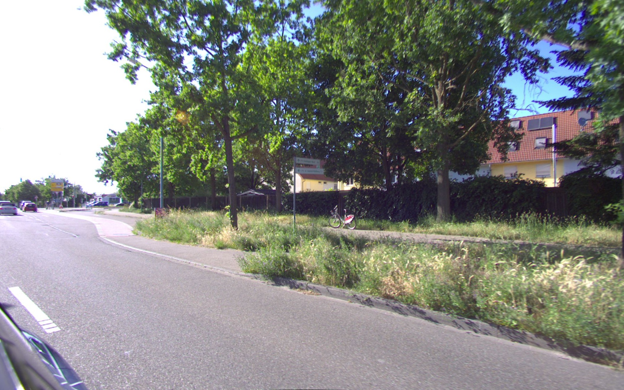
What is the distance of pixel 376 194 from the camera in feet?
69.8

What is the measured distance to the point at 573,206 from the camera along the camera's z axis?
14785 mm

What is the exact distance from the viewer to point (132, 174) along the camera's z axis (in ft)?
125

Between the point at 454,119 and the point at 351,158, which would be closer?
the point at 454,119

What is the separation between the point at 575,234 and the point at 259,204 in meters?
23.0

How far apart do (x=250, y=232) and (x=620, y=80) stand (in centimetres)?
969

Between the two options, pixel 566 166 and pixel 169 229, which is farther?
pixel 566 166

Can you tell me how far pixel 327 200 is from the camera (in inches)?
934

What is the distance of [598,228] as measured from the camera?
12243 mm

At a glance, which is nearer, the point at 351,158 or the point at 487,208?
the point at 487,208

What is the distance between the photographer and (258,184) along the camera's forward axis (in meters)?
37.8

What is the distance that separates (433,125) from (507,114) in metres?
4.31

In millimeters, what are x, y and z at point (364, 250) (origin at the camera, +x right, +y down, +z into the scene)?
(1742, 1667, 9865)

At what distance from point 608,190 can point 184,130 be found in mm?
17889

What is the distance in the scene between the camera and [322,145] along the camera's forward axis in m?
19.0

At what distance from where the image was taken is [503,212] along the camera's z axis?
16.5 metres

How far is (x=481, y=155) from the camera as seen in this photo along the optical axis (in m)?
18.1

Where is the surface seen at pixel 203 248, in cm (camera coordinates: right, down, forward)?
(-357, 182, 1117)

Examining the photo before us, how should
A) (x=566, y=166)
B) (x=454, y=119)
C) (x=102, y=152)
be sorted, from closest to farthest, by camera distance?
(x=454, y=119) → (x=566, y=166) → (x=102, y=152)

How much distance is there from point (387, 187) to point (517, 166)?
20.1m

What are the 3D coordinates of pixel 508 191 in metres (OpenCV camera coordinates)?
(9.88, -0.11, 15.95)

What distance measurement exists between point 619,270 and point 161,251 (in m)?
11.2

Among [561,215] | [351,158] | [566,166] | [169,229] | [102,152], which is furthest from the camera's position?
[102,152]
